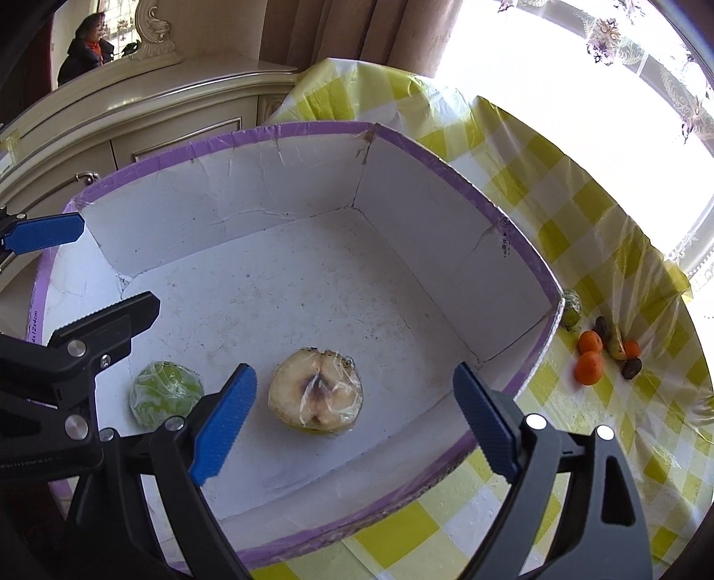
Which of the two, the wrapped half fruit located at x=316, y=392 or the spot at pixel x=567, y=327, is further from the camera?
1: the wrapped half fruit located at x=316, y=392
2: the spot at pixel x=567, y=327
2

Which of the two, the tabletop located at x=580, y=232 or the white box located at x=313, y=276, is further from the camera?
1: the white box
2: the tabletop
2

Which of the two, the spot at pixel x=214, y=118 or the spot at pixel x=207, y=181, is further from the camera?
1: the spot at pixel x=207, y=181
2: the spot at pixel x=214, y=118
2

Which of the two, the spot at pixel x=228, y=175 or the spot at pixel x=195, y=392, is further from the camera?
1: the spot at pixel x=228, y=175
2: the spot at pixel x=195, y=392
1

